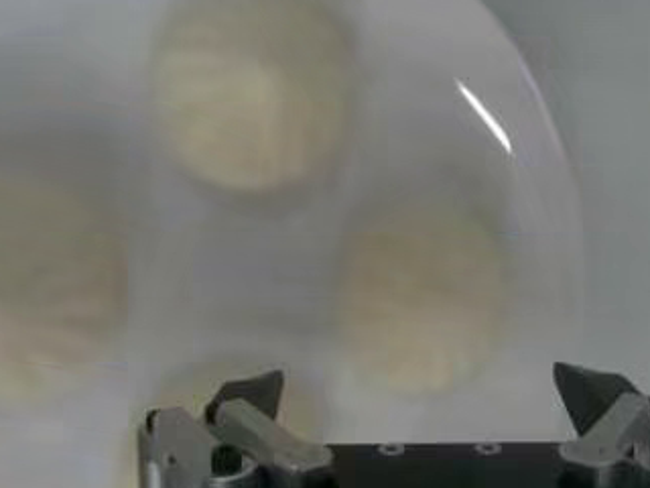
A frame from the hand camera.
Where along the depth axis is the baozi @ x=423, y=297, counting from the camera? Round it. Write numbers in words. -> twelve inches
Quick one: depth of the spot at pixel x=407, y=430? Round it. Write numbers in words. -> twelve inches
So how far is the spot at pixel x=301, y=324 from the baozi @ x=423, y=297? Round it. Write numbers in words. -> two inches
